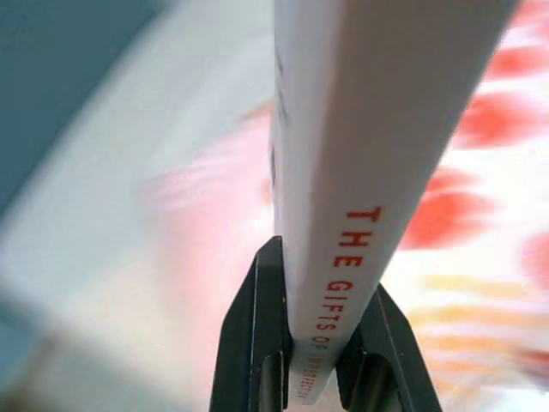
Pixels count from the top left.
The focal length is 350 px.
<question>What's the z-distance of the white book at (377, 129) from the camera in cm?</question>
<answer>about 4.3 cm</answer>
<question>Give the depth of the spot at (482, 246) relative to the camera. I need it in cm.</question>
<answer>about 24.1 cm</answer>
<question>Of the spot at (416, 348) and the spot at (425, 281), which has the smaller depth?</question>
<answer>the spot at (416, 348)</answer>
